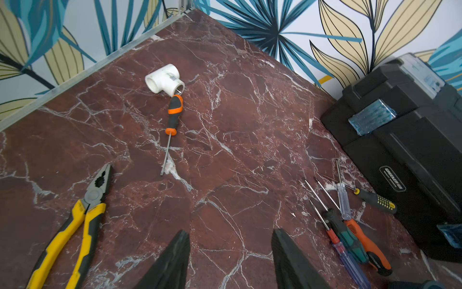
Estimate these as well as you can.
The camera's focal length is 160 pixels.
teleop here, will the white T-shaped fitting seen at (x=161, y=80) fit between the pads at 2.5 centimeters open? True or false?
false
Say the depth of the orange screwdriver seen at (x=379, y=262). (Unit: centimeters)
It's roughly 30.0 centimeters from the lens.
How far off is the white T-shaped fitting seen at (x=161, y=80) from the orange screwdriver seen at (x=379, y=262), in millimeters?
About 524 millimeters, straight-line.
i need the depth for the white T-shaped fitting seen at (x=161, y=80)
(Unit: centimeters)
Its depth is about 31.8 centimeters.
